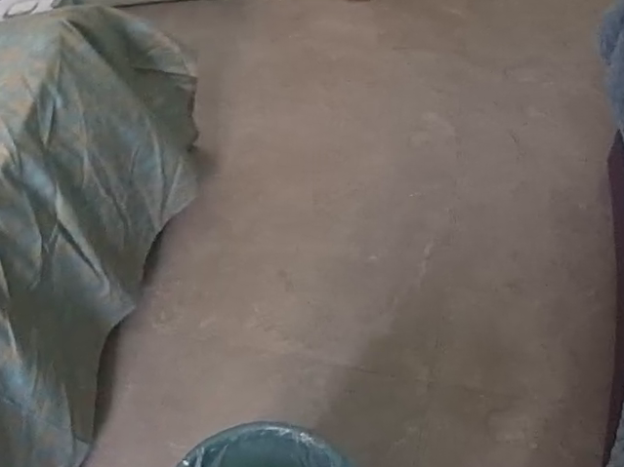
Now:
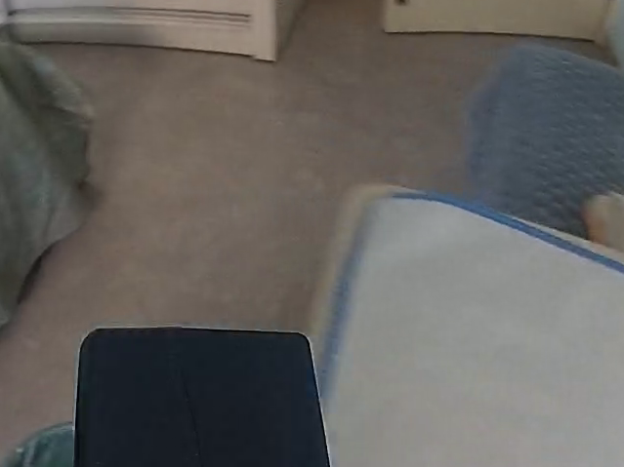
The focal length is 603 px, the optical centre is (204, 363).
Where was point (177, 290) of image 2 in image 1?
[318, 254]
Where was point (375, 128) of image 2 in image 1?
[492, 59]
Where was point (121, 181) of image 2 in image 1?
[234, 142]
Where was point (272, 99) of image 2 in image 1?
[378, 38]
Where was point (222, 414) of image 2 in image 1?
moved
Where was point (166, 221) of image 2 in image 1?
[292, 180]
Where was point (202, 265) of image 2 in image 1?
[341, 225]
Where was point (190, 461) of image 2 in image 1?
moved
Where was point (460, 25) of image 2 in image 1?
out of view
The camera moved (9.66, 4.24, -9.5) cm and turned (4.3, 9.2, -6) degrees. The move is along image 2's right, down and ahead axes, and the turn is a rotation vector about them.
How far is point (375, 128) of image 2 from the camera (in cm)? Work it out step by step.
Same point in image 1: (492, 59)
Lens distortion: too large to triangulate
Estimated depth: about 129.6 cm
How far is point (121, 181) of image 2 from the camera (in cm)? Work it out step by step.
Same point in image 1: (234, 142)
Lens distortion: too large to triangulate
Estimated depth: about 127.3 cm
